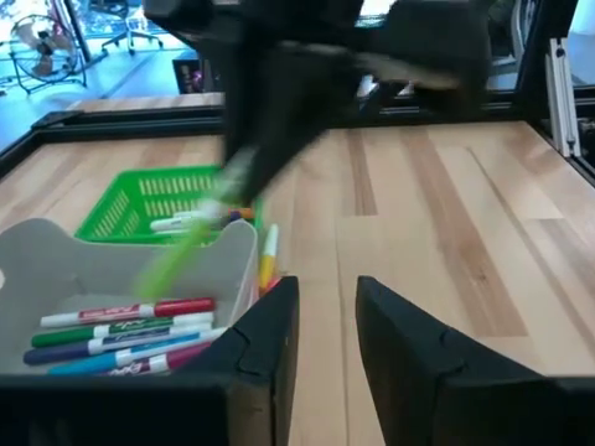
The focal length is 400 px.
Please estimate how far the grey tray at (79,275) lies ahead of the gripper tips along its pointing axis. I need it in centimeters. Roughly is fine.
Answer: Approx. 20cm.
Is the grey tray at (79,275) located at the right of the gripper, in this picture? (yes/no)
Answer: no
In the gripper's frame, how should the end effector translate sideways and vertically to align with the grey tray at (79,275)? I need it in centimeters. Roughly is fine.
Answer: 19cm left; 10cm down.
